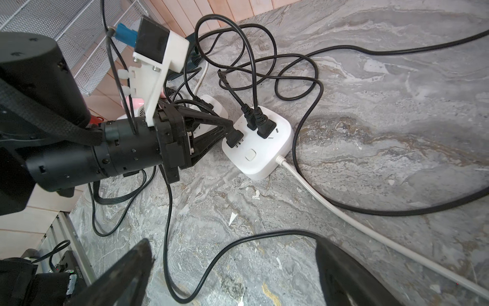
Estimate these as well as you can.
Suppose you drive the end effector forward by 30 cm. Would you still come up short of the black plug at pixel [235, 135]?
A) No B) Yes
A) No
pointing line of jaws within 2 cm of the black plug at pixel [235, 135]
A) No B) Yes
B) Yes
